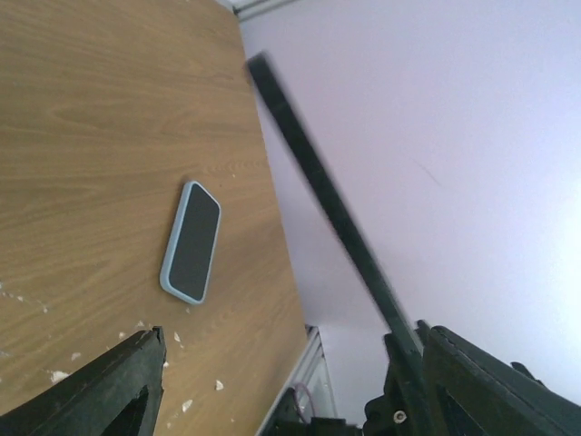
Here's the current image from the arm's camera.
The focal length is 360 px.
Estimate the straight-line distance from the gripper tips to the phone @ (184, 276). Answer in mm. 353 mm
